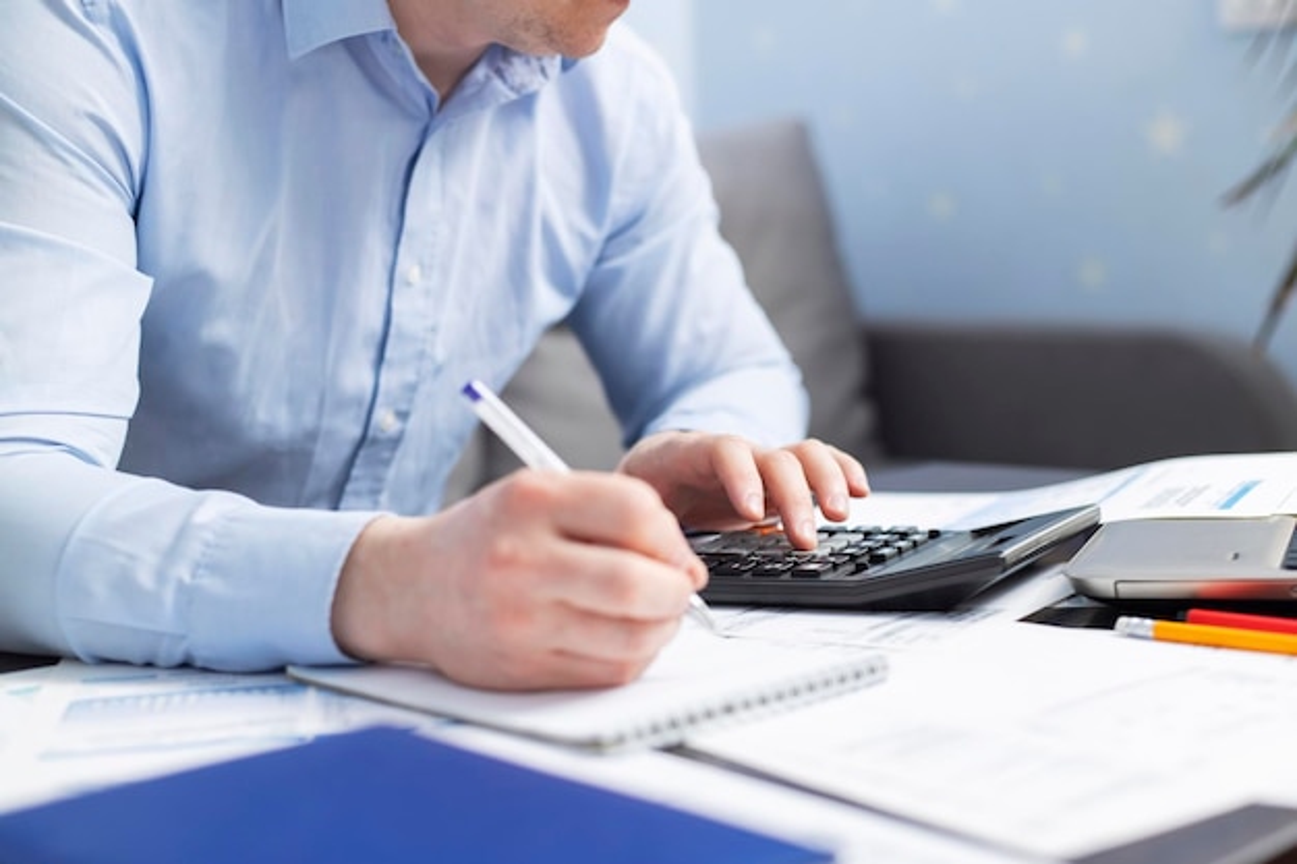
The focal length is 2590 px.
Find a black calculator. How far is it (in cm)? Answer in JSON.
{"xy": [881, 564], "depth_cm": 106.0}
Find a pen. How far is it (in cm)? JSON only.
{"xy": [543, 458], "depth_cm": 97.6}
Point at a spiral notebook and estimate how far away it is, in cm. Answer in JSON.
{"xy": [637, 705], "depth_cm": 88.0}
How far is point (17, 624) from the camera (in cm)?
99.4
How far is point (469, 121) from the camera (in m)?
1.333
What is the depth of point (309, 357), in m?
1.293
